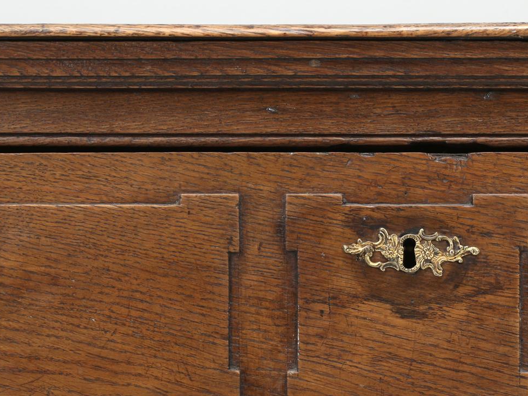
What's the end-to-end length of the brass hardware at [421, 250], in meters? It's 0.095 meters long.
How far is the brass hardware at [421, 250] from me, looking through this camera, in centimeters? Roughly 84.7 centimeters.
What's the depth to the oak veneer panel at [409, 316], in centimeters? Roughly 85.5 centimeters.
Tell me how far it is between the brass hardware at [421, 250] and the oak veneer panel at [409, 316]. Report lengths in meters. The distance is about 0.048 meters.
